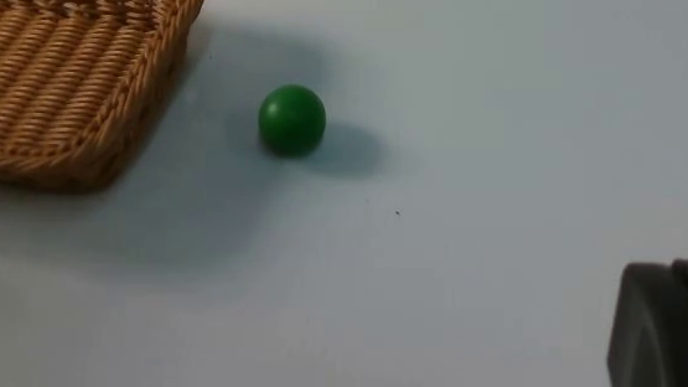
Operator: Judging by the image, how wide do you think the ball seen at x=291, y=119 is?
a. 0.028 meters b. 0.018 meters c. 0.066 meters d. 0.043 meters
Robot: d. 0.043 meters
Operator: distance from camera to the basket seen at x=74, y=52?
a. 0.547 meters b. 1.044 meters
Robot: a. 0.547 meters
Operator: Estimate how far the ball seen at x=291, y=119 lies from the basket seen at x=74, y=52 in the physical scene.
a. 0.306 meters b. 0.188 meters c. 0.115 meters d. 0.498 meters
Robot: b. 0.188 meters
